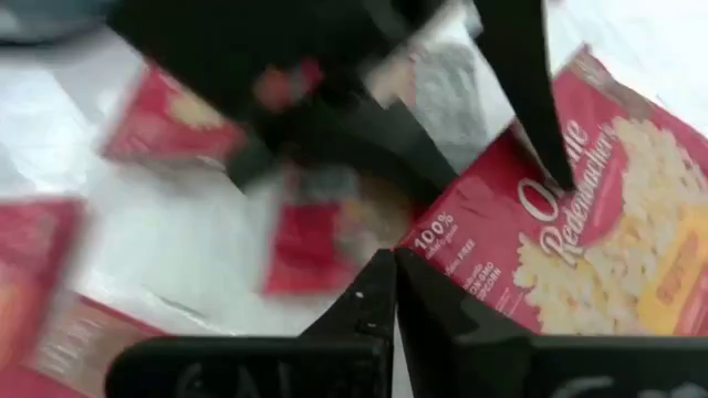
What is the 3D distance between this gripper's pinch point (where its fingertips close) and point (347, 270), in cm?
4.5

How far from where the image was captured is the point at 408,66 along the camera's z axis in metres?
0.205

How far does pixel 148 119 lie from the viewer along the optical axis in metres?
0.205

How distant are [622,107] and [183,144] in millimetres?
207

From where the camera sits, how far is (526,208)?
12.2 centimetres

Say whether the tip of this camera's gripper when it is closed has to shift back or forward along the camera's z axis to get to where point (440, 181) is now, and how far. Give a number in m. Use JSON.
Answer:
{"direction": "forward", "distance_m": 0.032}

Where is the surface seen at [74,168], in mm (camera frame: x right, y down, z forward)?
(-169, -19, 213)

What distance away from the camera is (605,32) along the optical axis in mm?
217

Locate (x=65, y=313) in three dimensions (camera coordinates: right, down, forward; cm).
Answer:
(-12.1, 4.7, 14.8)

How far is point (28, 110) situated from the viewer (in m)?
0.246

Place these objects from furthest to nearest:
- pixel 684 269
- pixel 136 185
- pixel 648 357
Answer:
pixel 136 185 > pixel 684 269 > pixel 648 357

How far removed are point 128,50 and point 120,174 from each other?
121mm

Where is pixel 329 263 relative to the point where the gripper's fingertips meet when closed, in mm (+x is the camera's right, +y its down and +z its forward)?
(-22, 8, 43)

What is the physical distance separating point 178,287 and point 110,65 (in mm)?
195

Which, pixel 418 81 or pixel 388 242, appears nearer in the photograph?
pixel 388 242

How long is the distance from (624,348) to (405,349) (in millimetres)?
60

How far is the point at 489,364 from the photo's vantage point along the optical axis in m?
0.045

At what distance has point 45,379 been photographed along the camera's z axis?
134 millimetres

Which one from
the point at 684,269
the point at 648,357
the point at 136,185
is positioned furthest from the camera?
the point at 136,185

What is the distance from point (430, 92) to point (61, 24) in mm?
318

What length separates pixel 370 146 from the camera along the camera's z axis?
13.2 centimetres

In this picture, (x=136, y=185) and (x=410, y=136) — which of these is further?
(x=136, y=185)

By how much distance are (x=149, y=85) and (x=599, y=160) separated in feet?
0.798

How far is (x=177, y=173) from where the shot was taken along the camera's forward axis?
0.197 metres

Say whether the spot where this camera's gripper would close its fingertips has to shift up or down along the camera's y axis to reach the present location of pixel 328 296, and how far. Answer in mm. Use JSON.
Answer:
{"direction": "down", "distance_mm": 21}

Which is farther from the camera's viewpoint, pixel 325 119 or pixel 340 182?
pixel 340 182

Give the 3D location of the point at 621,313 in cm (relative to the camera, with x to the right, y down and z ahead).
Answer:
(8.7, 3.7, 11.6)
